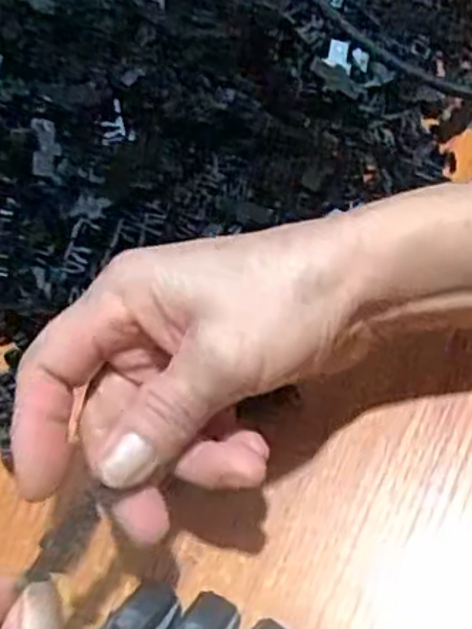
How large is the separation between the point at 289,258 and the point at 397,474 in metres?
0.119

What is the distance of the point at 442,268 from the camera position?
0.917 ft

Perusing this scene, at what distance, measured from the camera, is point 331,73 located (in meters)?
0.391

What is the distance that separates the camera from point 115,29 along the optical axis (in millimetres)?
355

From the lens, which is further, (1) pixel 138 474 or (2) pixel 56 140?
(2) pixel 56 140

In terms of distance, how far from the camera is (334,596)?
0.321 metres

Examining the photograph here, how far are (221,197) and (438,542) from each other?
0.179 meters

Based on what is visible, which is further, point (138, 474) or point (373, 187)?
point (373, 187)

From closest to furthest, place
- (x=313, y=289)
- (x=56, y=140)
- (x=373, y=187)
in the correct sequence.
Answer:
(x=313, y=289) < (x=56, y=140) < (x=373, y=187)

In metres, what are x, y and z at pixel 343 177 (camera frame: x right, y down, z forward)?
(0.052, -0.066, 0.392)

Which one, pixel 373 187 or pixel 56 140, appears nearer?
pixel 56 140

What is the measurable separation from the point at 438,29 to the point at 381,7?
33 mm

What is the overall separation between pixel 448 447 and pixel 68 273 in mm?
183

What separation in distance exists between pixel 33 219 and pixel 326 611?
0.209 m

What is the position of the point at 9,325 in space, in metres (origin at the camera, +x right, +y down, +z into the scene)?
(-0.101, 0.005, 0.387)

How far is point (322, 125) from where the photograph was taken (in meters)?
0.388

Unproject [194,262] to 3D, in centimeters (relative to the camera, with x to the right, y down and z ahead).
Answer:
(-1.3, -1.7, 28.0)

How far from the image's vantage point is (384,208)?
283 mm

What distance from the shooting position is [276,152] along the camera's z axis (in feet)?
1.258

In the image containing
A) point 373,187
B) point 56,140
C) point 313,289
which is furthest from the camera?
point 373,187

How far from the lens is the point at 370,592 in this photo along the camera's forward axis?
0.320m

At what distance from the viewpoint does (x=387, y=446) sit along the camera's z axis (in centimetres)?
34.5

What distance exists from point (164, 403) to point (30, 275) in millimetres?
129
